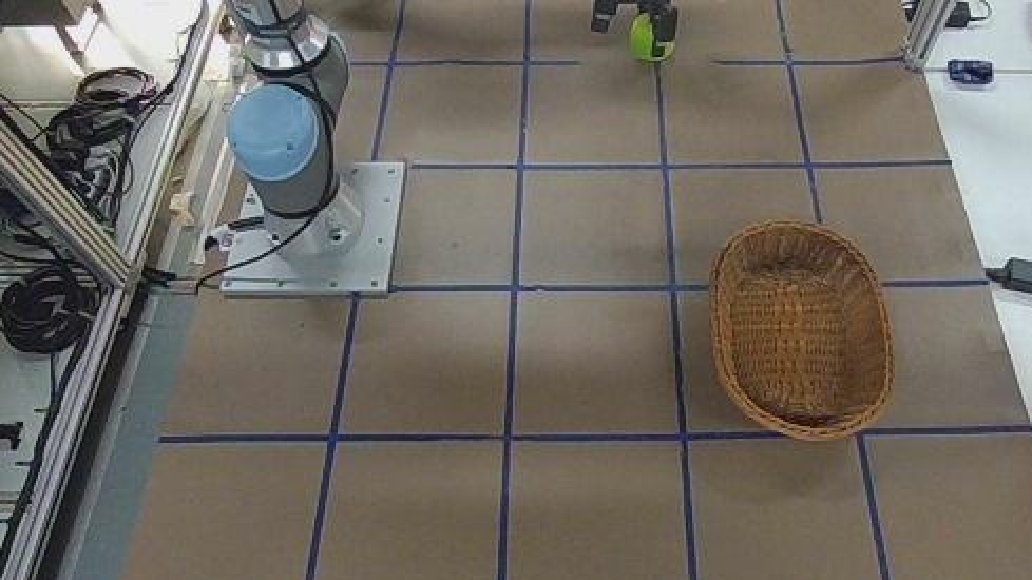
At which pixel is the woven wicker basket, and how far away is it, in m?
(803, 323), 1.129 m
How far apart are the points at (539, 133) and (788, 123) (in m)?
0.43
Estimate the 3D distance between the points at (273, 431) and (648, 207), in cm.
65.6
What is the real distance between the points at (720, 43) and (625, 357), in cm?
68.6
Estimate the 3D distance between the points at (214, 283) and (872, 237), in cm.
102.2
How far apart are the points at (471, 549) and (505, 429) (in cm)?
16.6
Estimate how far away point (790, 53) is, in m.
1.43
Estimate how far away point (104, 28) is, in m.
2.45
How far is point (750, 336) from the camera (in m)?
1.12
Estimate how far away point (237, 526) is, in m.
1.00
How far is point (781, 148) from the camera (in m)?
1.32
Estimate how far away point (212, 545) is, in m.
1.00
